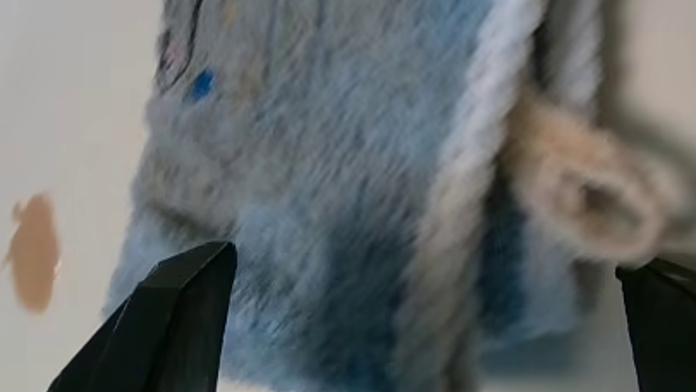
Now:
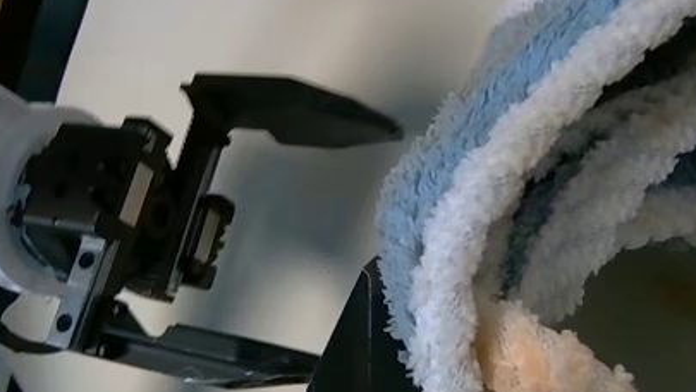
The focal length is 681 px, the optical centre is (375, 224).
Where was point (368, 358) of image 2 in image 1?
on the gripper
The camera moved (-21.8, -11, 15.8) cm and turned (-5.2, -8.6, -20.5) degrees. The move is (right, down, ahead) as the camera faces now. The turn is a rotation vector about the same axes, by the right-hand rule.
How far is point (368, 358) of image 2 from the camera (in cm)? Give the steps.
Same point in image 1: it moves with the camera, so can't triangulate
Estimated depth ≈ 8.9 cm
